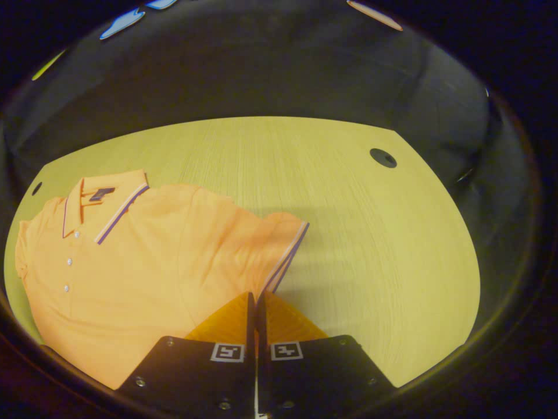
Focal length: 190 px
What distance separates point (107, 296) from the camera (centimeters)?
Somewhere near 10.1 centimeters.
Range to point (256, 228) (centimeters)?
Looks like 16.3 centimeters.
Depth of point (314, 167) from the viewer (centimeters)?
Its depth is about 22.6 centimeters.
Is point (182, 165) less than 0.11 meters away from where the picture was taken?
nope
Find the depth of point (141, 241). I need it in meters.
It's about 0.145 meters away.
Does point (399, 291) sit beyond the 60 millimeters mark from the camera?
yep
